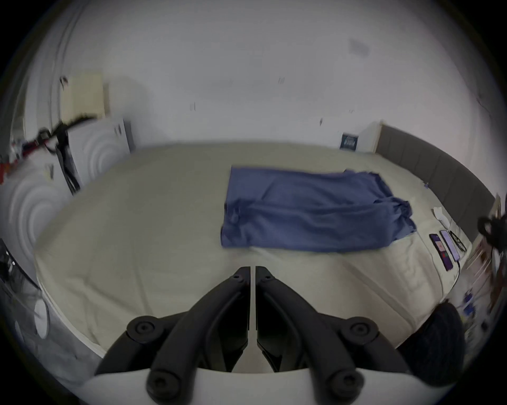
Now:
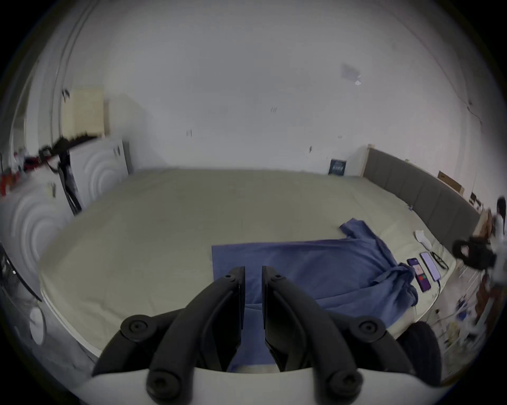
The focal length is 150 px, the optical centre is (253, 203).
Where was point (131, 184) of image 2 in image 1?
[132, 160]
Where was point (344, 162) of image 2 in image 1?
[355, 137]
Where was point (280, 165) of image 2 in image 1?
[289, 137]
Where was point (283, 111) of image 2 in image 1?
[292, 82]
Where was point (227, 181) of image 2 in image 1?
[235, 150]
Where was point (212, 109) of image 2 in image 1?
[216, 81]
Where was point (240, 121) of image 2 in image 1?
[247, 92]
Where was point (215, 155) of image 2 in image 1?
[220, 128]
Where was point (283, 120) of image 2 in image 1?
[291, 91]
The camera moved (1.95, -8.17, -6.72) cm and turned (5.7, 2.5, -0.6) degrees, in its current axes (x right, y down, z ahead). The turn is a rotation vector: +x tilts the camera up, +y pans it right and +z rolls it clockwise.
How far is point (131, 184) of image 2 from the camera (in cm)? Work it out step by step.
Same point in image 1: (132, 160)
Lens distortion: too large to triangulate
Estimated depth: about 73.4 cm
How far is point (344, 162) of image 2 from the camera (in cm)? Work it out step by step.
Same point in image 1: (355, 137)
Lens distortion: too large to triangulate
Estimated depth: about 120.4 cm
